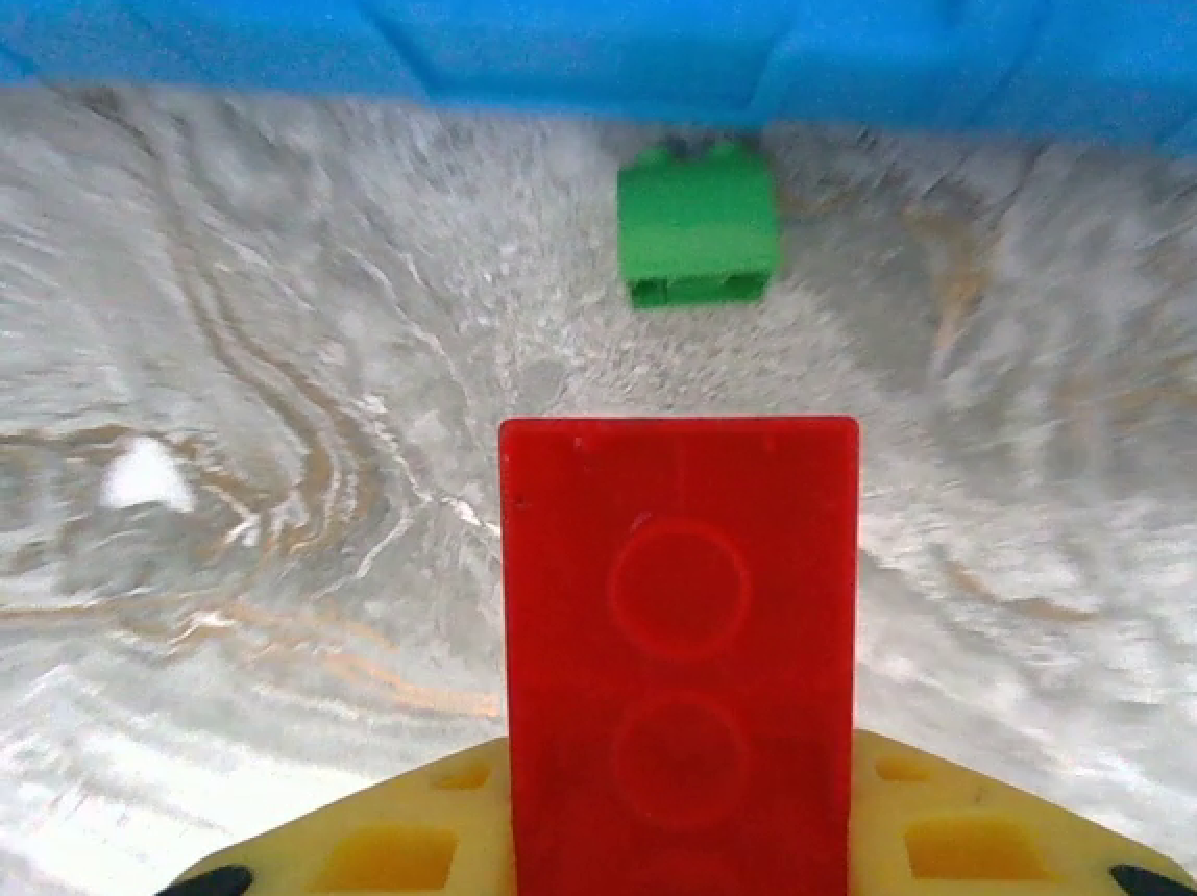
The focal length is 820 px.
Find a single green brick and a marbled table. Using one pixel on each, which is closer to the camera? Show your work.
Single green brick: pixel (699, 226), depth ≈ 16.2 cm
Marbled table: pixel (251, 596), depth ≈ 19.3 cm
Compare the depths: 16.2 < 19.3
Answer: single green brick
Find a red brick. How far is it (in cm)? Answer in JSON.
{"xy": [678, 680], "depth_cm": 7.0}
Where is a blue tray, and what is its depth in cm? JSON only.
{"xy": [626, 55], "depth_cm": 14.9}
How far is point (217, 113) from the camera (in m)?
0.193
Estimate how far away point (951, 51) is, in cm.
13.8
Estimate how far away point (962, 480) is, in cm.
19.1
